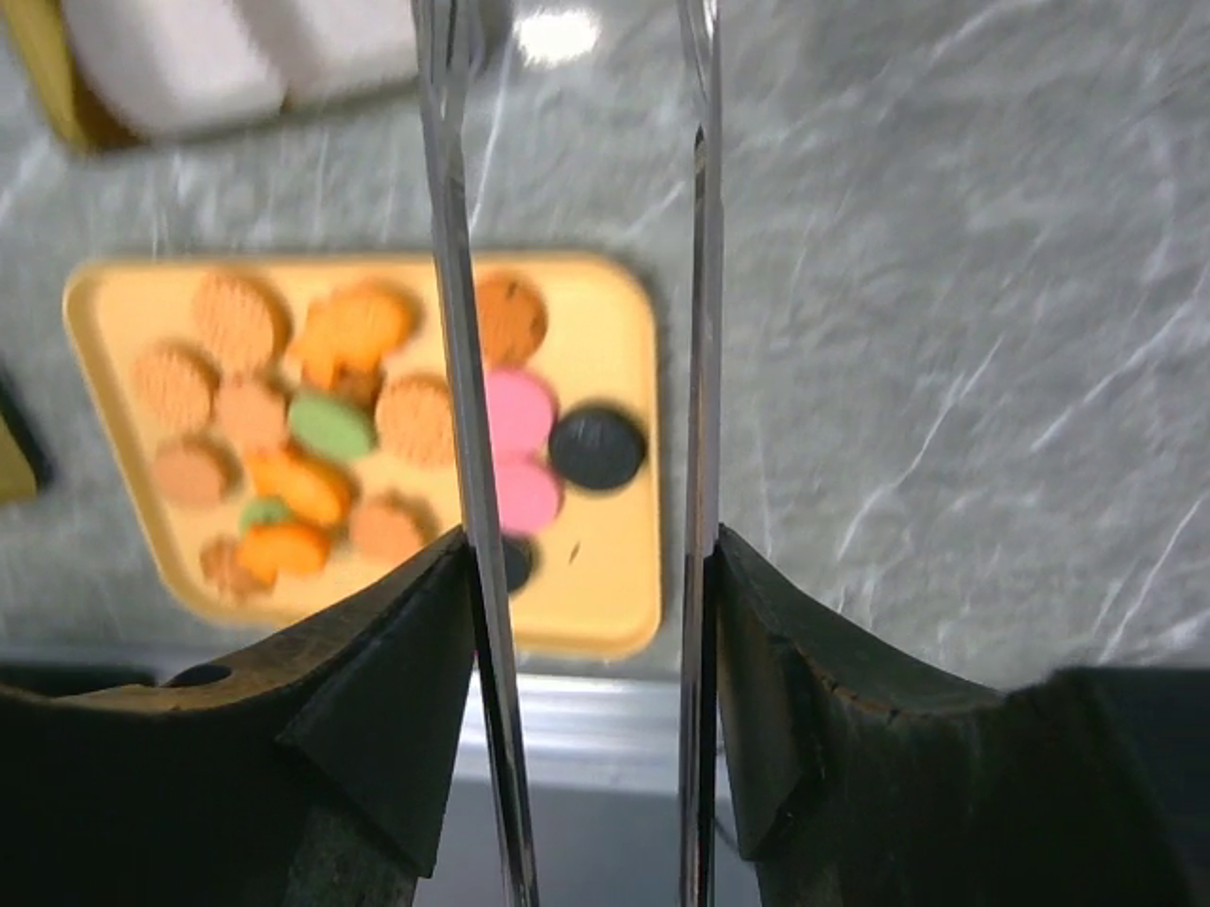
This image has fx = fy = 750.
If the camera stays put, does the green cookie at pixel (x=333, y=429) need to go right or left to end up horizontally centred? right
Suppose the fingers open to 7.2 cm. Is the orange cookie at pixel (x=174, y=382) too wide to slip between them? no
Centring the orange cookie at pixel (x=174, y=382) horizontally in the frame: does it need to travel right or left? right
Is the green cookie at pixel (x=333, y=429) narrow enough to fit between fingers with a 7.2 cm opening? yes
